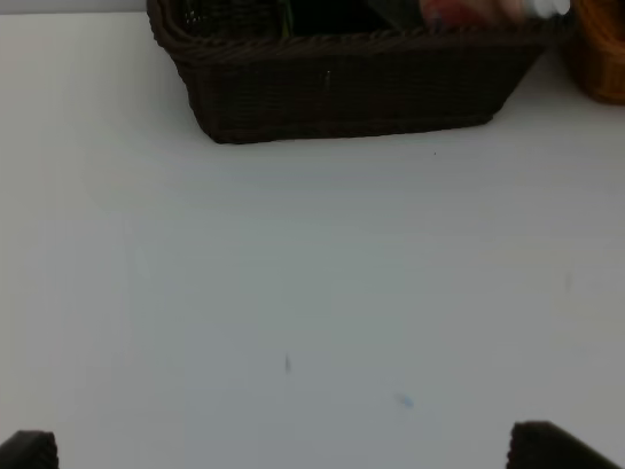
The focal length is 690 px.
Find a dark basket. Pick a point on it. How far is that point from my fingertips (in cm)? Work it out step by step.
Where the fingertips would meet: pixel (283, 449), depth: about 12.4 cm
Dark basket: pixel (350, 86), depth: about 49.1 cm
Ahead = object depth - fingertip depth = 49.1 - 12.4 = 36.7 cm
Right of the fingertips: about 5.7 cm
Down from the fingertips: about -16.6 cm
Total distance = sqrt(ahead^2 + right^2 + down^2) = sqrt(36.7^2 + 5.7^2 + (-16.6)^2) = 40.7 cm
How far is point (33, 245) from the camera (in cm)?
47.1
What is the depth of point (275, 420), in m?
0.408
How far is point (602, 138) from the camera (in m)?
0.571
